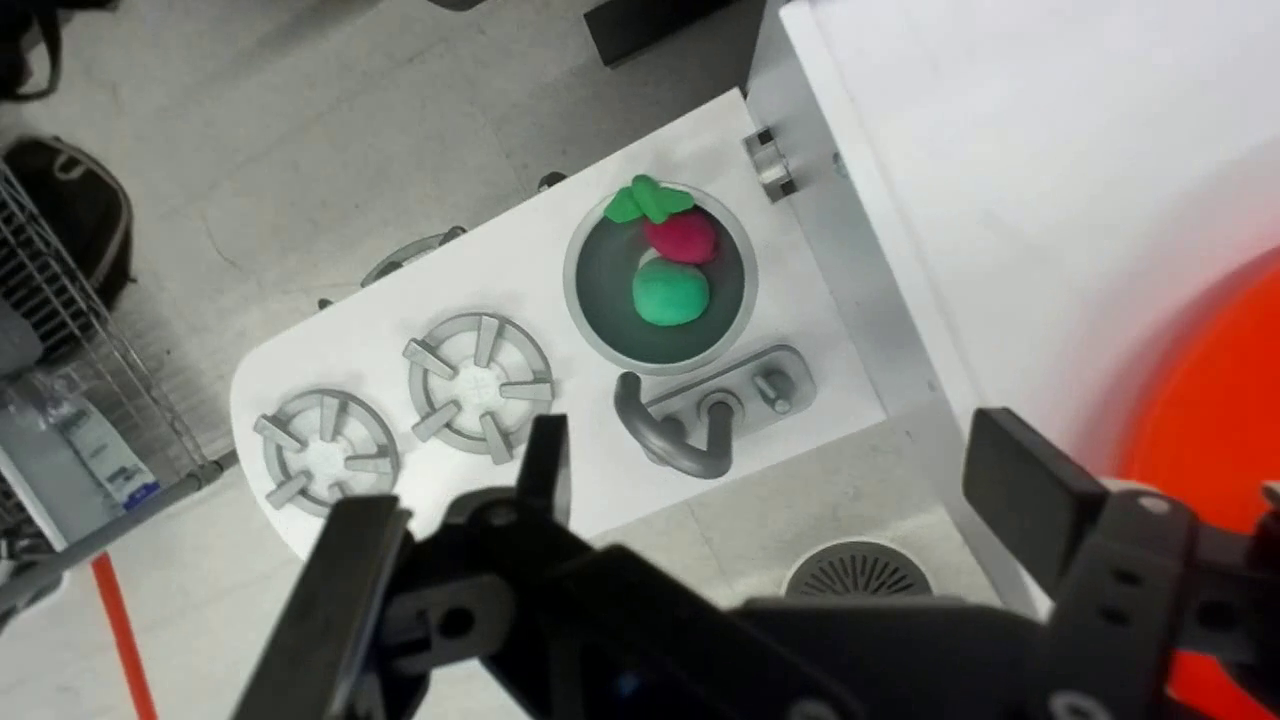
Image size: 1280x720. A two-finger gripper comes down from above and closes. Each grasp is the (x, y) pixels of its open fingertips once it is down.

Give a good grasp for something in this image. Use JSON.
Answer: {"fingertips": [[765, 346], [797, 419]]}

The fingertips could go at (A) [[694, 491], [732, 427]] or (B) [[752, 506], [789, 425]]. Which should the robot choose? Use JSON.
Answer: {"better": "A", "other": "misses"}

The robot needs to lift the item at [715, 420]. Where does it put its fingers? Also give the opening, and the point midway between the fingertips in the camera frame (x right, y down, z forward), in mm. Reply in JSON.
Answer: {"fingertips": [[662, 474], [691, 402]], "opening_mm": 57, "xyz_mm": [27, 55, 509]}

